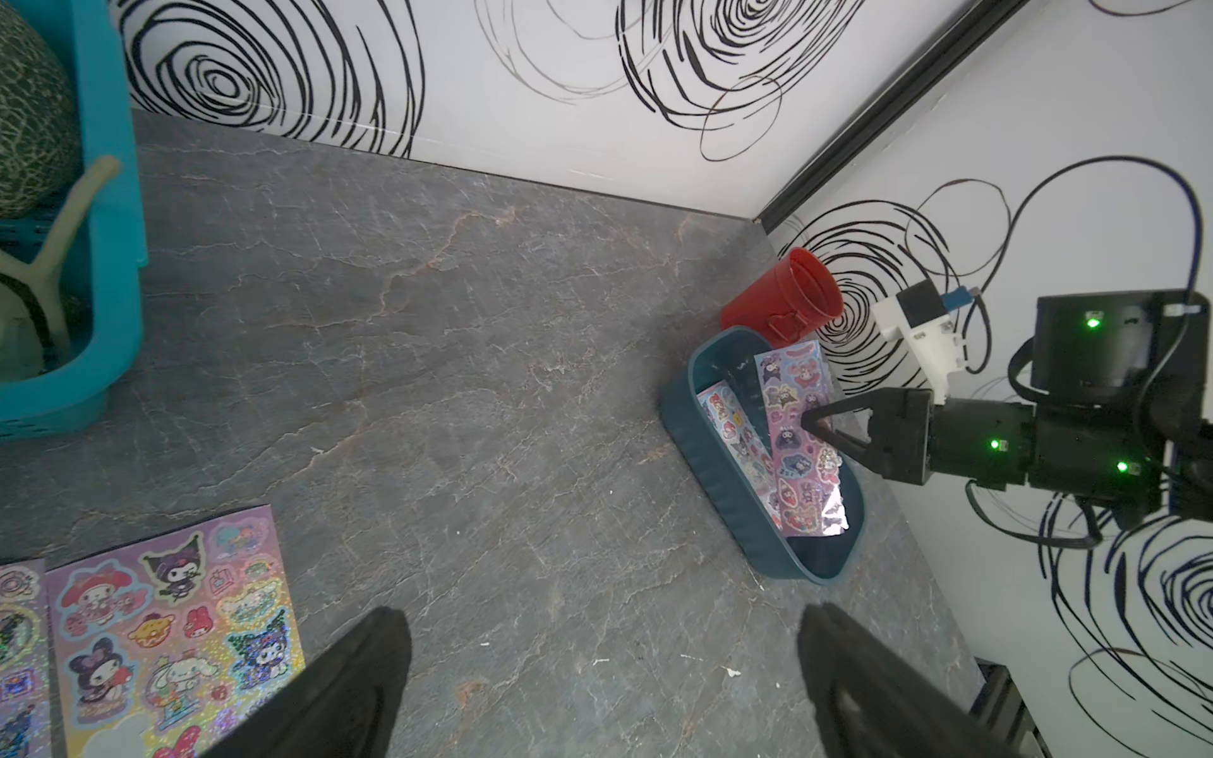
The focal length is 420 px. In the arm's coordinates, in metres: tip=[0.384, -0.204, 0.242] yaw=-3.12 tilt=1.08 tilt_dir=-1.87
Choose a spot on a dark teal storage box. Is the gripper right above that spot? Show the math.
Dark teal storage box: pixel (755, 535)
Where the gripper would land: (416, 639)
Gap right in the picture ≈ 0.283 m
Gap up in the picture ≈ 0.081 m
Picture right, in the arm's axes = (cos(yaw), sin(yaw)) = (cos(-3.12), sin(-3.12)) = (-1.000, -0.022)
Picture up, in the arm's axes = (-sin(yaw), cos(yaw)) = (0.022, -1.000)
Move = gap right × picture right + gap up × picture up = 0.283 × (-1.000, -0.022) + 0.081 × (0.022, -1.000) = (-0.281, -0.087) m
New position = tip + move = (0.384, -0.204) + (-0.281, -0.087) = (0.103, -0.291) m
Distance to move = √((-0.281)² + (-0.087)²) = 0.294 m
Lined up (within 0.02 m)? 0.294 ≥ 0.02, so no
